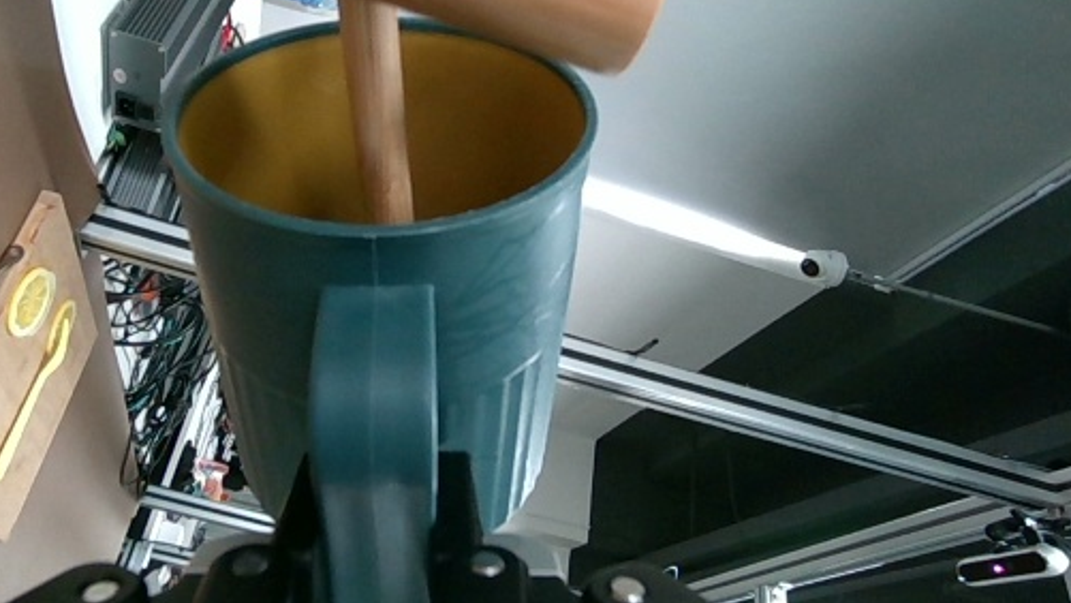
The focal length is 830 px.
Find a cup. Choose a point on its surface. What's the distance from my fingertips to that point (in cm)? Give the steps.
Where the fingertips would meet: pixel (386, 497), depth ≈ 16.4 cm
Cup: pixel (381, 347), depth ≈ 11.8 cm
Ahead = object depth - fingertip depth = 11.8 - 16.4 = -4.6 cm
Right of the fingertips ≈ 0.2 cm
Down from the fingertips ≈ -3.9 cm
Distance = sqrt(ahead^2 + right^2 + down^2) = sqrt((-4.6)^2 + 0.2^2 + (-3.9)^2) = 6.0 cm
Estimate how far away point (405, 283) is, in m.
0.125
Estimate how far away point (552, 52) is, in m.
0.130
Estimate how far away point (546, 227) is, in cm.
13.3
